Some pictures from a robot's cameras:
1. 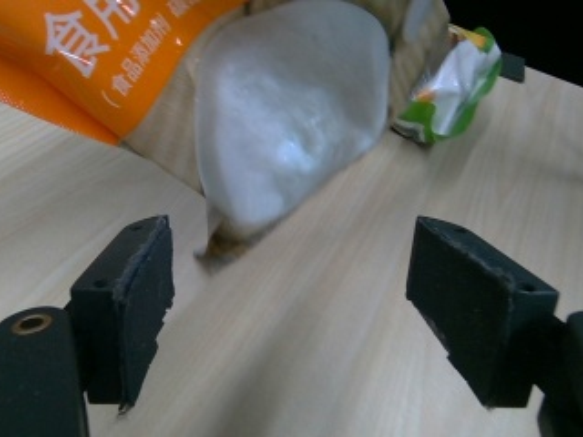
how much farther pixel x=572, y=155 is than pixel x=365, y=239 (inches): 3.4
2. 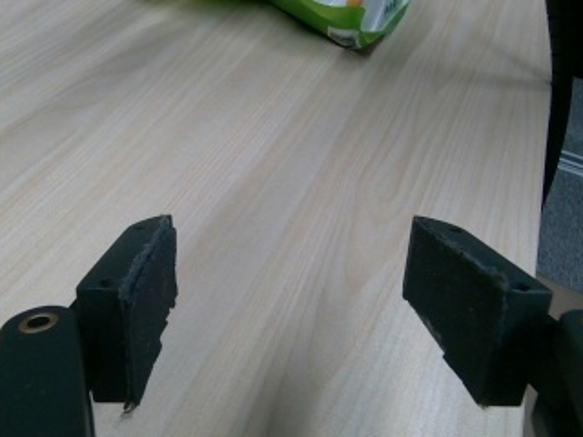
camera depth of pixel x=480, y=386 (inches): 3.0
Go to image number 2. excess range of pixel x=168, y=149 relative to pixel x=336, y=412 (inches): 2.5
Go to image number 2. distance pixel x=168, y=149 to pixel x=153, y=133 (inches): 0.6
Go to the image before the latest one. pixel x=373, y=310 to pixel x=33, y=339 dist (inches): 5.8
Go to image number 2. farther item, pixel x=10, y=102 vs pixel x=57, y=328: pixel x=10, y=102
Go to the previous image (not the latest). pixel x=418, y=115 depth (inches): 9.6
